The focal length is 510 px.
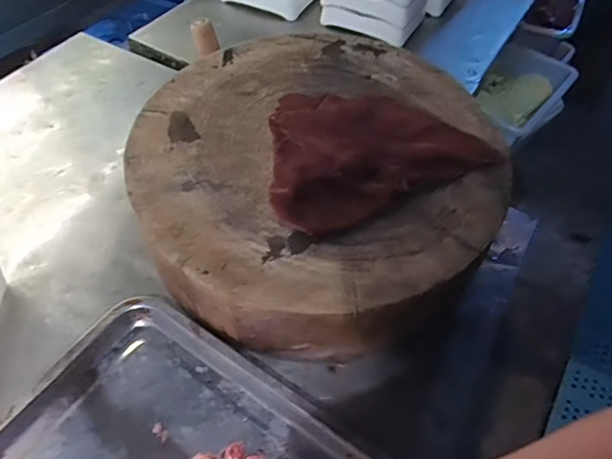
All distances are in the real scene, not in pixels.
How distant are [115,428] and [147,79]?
0.523m

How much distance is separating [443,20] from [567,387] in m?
0.898

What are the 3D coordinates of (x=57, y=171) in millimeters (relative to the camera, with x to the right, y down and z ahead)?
(-321, -75, 656)

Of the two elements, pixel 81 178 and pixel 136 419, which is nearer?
pixel 136 419

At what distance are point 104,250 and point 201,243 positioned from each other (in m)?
0.180

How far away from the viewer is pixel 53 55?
82.6 cm

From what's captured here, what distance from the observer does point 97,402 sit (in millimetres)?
482

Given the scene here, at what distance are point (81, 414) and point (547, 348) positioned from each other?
110.1cm

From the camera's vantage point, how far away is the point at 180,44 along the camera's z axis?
0.837 m

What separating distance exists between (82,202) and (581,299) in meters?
1.204

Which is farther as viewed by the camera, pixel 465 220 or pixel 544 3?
pixel 544 3

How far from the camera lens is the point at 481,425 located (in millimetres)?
1126

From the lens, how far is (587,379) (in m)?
1.217

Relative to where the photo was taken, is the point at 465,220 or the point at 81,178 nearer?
the point at 465,220

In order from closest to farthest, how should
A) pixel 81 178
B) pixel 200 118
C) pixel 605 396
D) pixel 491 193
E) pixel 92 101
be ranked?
pixel 491 193 < pixel 200 118 < pixel 81 178 < pixel 92 101 < pixel 605 396

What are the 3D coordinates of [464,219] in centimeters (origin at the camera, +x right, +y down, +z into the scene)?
(15.0, -0.9, 48.3)

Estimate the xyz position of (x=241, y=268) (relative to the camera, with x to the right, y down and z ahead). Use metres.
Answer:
(-0.058, 0.035, 0.455)

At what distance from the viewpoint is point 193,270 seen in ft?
1.489

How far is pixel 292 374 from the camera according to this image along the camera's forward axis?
0.511 meters

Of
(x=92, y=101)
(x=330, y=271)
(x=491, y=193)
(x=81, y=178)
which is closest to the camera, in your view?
(x=330, y=271)

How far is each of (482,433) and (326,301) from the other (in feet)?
2.858

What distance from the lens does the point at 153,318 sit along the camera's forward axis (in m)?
0.525

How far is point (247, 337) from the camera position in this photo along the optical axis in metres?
0.489
